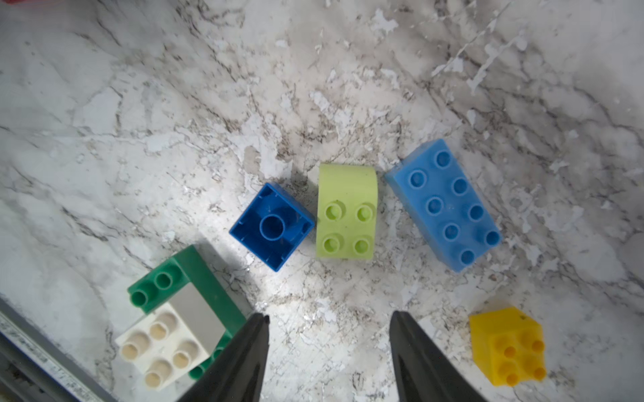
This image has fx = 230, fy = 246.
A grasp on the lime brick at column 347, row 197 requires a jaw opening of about 3.0 centimetres.
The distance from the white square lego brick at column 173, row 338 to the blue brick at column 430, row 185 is 14.5 centimetres.
